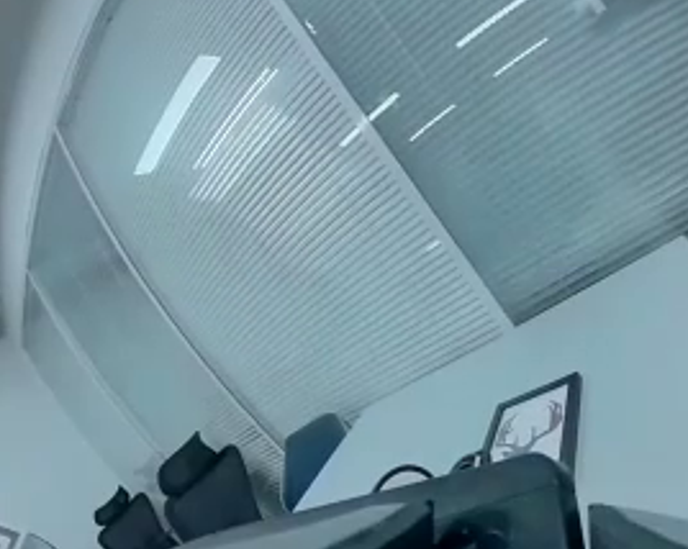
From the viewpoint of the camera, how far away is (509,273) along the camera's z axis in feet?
2.709

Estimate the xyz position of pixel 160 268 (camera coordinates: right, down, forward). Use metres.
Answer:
(-0.680, -0.029, 1.499)

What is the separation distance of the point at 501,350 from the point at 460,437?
0.889ft

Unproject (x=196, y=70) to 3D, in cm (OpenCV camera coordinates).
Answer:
(-45.2, -57.2, 111.6)

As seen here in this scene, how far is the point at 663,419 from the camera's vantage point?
274mm

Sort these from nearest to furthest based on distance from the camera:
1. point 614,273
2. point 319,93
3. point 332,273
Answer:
point 614,273
point 319,93
point 332,273

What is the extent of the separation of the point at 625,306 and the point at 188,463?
182.0 cm

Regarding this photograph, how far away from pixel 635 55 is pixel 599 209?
32.3 centimetres

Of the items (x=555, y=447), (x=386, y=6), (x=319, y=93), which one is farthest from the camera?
(x=319, y=93)

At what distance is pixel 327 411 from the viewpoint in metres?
1.305

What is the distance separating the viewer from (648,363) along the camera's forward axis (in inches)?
14.35

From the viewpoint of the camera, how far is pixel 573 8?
1.897 feet

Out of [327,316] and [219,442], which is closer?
[327,316]

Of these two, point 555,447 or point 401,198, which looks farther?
point 401,198

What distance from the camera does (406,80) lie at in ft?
2.671

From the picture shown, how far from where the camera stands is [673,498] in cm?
19.9

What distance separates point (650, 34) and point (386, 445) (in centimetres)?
99.8

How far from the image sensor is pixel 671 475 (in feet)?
0.712

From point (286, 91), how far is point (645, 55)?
81.8cm

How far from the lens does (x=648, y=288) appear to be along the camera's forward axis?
509 millimetres

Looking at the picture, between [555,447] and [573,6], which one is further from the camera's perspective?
[573,6]

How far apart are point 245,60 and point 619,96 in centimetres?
91.2

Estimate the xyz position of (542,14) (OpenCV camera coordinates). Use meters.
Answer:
(0.339, -0.528, 0.615)
